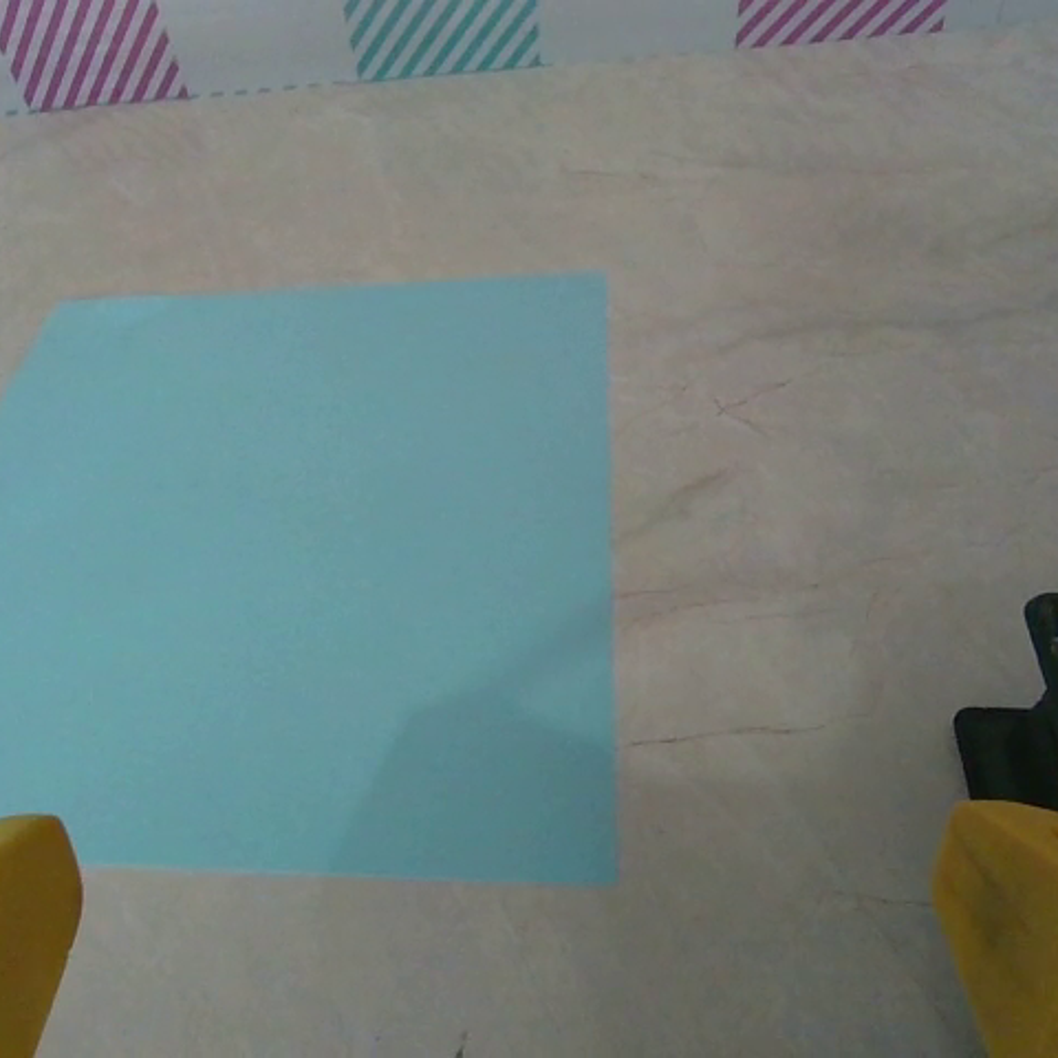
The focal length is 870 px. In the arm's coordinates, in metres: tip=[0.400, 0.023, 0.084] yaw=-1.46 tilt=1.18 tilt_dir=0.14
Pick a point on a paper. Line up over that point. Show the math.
Paper: at (247, 600)
Spot straight below the gripper: (532, 1021)
Error right in the picture ≈ -0.067 m
Error up in the picture ≈ 0.093 m
Picture right, in the arm's axes = (cos(yaw), sin(yaw)) = (cos(-1.46), sin(-1.46)) = (0.111, -0.994)
Picture up, in the arm's axes = (-sin(yaw), cos(yaw)) = (0.994, 0.111)
Move = error right * picture right + error up * picture up = -0.067 * (0.111, -0.994) + 0.093 * (0.994, 0.111) = (0.085, 0.077) m
Goal = tip + move = (0.400, 0.023) + (0.085, 0.077) = (0.485, 0.100) m
Distance to move = sqrt(0.085^2 + 0.077^2) = 0.115 m
Lined up before the move (within 0.02 m)? 0.115 >= 0.02, so no
